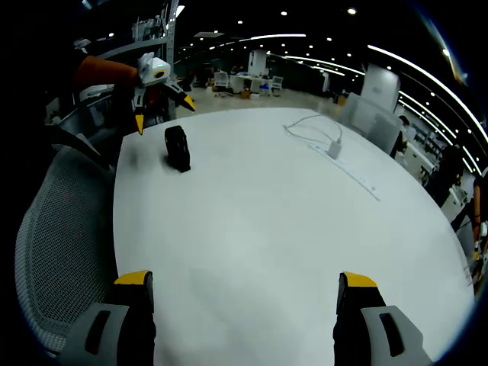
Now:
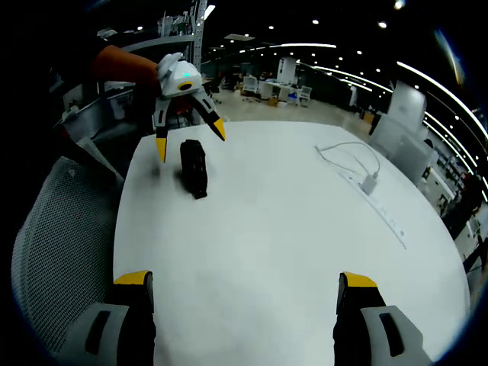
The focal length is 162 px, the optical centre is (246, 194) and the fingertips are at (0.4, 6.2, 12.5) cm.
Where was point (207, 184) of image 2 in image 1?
[189, 160]
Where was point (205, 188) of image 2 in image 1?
[189, 163]
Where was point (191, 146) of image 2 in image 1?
[174, 130]
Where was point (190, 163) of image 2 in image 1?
[174, 142]
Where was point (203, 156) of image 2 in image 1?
[185, 137]
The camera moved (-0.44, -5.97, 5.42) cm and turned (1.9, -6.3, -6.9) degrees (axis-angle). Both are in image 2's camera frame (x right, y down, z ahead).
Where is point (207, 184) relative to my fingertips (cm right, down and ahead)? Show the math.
In image 1: (189, 160)
Lens distortion: too large to triangulate
Depth ≈ 30.4 cm
Right of the camera ≈ -7.6 cm
Down from the camera ≈ -1.8 cm
From the fingertips = (right, down, depth) - fingertips = (-7.6, -1.8, 30.4) - (0.4, 6.2, 12.5) = (-8.0, -8.0, 17.9) cm
Is that point where the fingertips would close? no
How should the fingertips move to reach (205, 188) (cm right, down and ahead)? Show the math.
In image 1: (189, 163)
Lens distortion: too large to triangulate
Depth ≈ 30.3 cm
Right of the camera = (x - centre x) × depth / focal length = (205 - 246) × 30.3 / 162 = -7.7 cm
Down from the camera = (y - centre y) × depth / focal length = (188 - 194) × 30.3 / 162 = -1.1 cm
From the fingertips = (right, down, depth) - fingertips = (-7.7, -1.1, 30.3) - (0.4, 6.2, 12.5) = (-8.1, -7.3, 17.8) cm
Is that point where the fingertips would close? no
